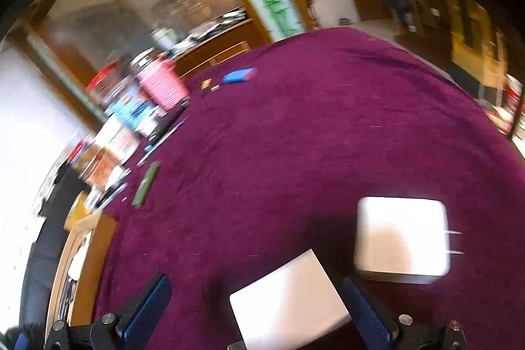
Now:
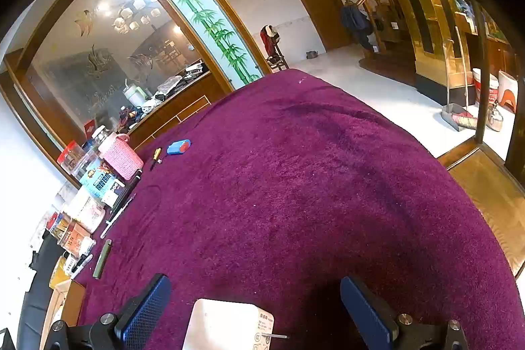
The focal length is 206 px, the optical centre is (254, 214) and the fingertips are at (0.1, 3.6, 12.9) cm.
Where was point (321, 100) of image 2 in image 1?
[402, 58]
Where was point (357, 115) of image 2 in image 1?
[440, 79]
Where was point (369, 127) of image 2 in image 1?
[454, 92]
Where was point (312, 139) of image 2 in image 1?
[406, 87]
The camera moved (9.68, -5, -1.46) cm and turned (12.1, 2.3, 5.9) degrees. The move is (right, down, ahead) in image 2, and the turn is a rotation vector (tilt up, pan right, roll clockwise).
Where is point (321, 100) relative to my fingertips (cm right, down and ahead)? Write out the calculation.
Match in image 1: (402, 58)
Lens distortion: too large to triangulate
Depth ≈ 24.9 cm
Right of the camera ≈ 9.4 cm
Down from the camera ≈ -16.2 cm
Offset = (right, down, depth) - fingertips = (9.4, -16.2, 24.9) - (0.1, 3.6, 12.9) = (9.3, -19.8, 12.0) cm
Between the fingers? no
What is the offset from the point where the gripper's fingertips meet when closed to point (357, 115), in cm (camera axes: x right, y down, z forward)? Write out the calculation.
Match in image 1: (440, 79)
Lens distortion: too large to triangulate
Depth ≈ 18.8 cm
Right of the camera ≈ 11.5 cm
Down from the camera ≈ -11.1 cm
Offset = (right, down, depth) - fingertips = (11.5, -11.1, 18.8) - (0.1, 3.6, 12.9) = (11.4, -14.7, 5.9) cm
Between the fingers? no
